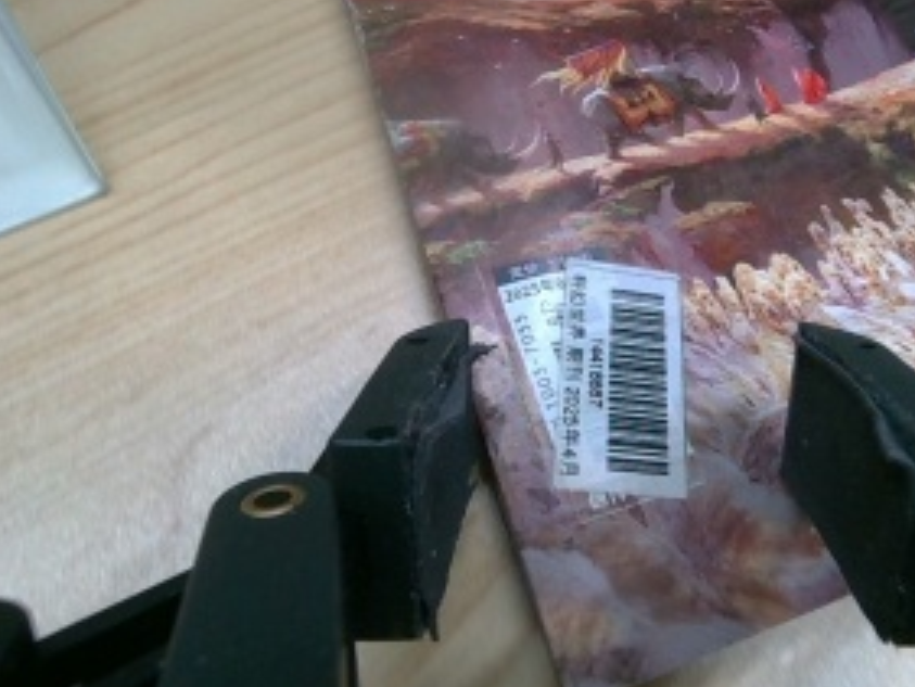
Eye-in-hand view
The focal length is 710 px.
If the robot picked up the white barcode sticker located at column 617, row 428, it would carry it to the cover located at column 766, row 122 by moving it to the right in the frame.
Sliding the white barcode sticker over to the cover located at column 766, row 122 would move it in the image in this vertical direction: up.
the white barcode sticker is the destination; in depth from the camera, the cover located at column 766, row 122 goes closer
